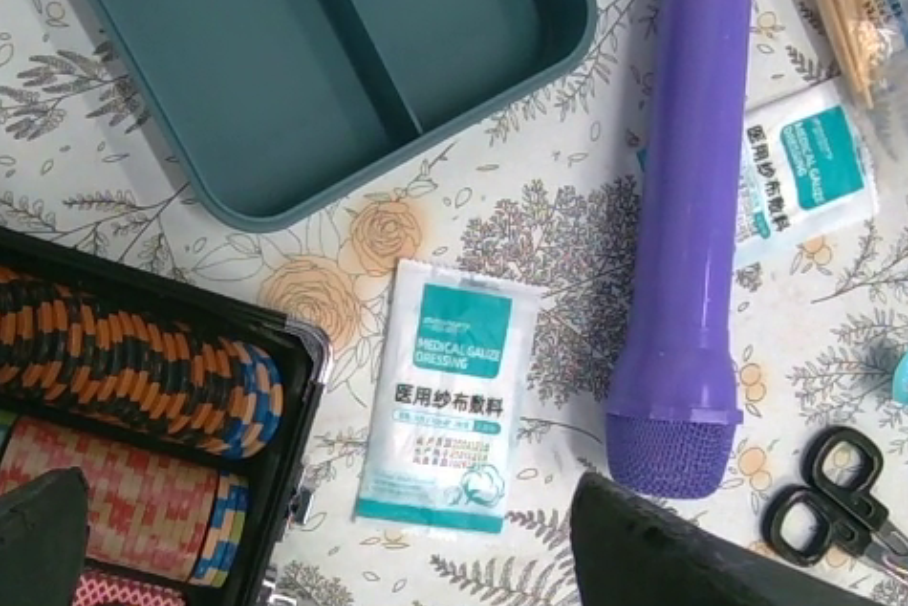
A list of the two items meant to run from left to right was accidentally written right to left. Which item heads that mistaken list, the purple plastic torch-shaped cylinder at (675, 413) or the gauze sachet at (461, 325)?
the purple plastic torch-shaped cylinder

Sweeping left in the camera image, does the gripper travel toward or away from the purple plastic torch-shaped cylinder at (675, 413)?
away from

